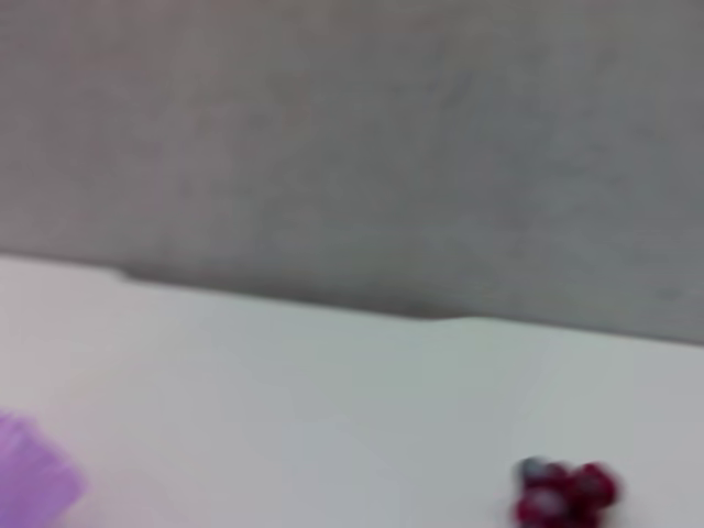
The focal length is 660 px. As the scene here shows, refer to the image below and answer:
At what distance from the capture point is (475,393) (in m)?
0.474

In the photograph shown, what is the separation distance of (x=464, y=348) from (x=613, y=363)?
112mm

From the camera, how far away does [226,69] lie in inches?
22.78

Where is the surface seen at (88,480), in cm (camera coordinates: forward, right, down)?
(38.9, -15.7, 12.4)

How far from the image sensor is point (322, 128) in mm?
567

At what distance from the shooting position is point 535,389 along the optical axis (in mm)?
477

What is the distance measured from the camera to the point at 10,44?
0.657 m

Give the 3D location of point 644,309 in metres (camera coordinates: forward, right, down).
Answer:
(0.528, 0.224, 0.035)

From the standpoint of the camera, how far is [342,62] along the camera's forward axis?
54.2 cm

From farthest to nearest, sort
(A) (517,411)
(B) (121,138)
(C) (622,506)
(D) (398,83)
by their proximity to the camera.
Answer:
(B) (121,138) → (D) (398,83) → (A) (517,411) → (C) (622,506)

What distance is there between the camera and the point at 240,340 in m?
0.559

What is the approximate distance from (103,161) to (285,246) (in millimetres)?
208

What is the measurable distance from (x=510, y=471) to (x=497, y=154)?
0.247 meters

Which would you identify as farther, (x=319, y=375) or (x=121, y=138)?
(x=121, y=138)

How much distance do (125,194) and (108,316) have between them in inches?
5.20

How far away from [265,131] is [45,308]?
0.886 ft

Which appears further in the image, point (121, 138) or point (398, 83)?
point (121, 138)

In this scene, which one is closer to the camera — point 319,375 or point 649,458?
point 649,458

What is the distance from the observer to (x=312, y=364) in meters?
0.517

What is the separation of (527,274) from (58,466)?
37.2cm

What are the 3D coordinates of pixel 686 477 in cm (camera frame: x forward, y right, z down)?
(38.5, 18.7, 12.2)

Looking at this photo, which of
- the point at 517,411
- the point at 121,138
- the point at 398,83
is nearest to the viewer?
the point at 517,411

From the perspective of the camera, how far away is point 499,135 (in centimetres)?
51.8
